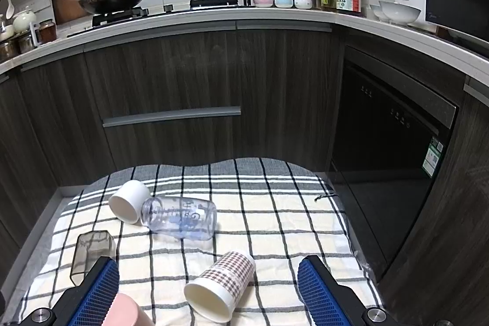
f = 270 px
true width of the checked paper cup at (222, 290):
6.1 cm
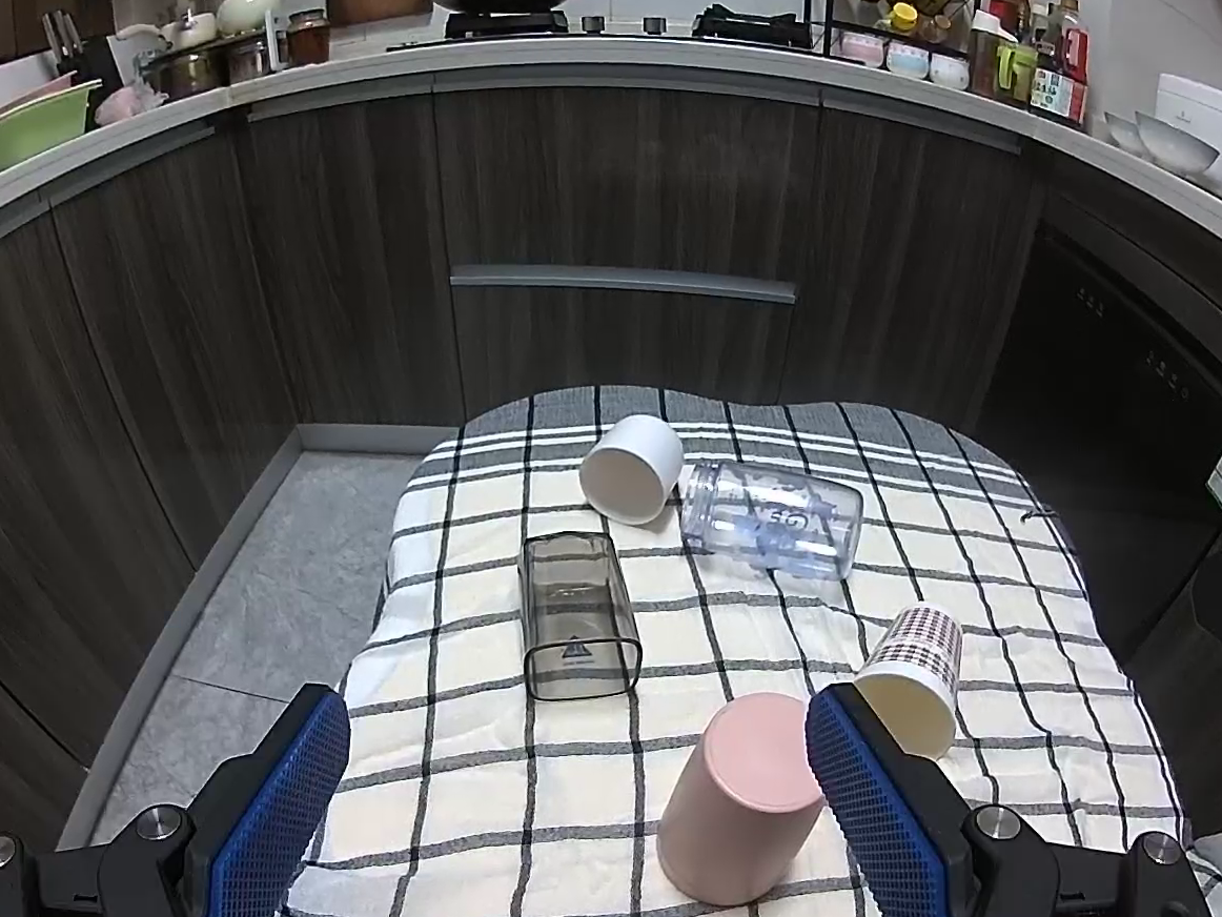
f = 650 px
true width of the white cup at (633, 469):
6.7 cm
